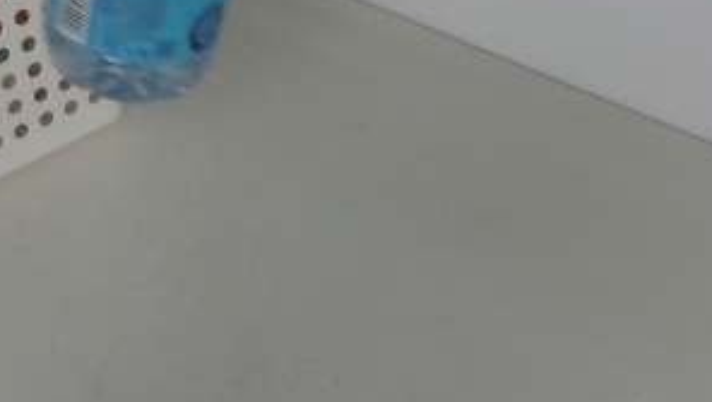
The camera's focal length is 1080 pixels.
> how far away is the spot at 352,352 from the camera in this shot
A rough figure will do.
51 centimetres
> distance from camera to the spot at 119,359? A rough figure will do.
51 centimetres
> From the camera's viewpoint, is the bottle @ 138,6 closer in than the spot at 479,80? Write 1 for yes and 0 for no.
1
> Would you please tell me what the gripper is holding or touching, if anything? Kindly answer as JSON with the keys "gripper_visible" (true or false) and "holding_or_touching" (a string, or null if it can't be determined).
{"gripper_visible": false, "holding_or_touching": null}
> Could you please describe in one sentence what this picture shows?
The picture shows a mostly empty greyish surface with the lower part of a clear bottle with a blue label or contents and a white perforated container at the top left, and a plain white area at the top right.
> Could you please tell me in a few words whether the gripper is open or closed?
Can't tell; no gripper visible.
> Depth to the spot at 371,34, please. A rough figure will do.
75 centimetres
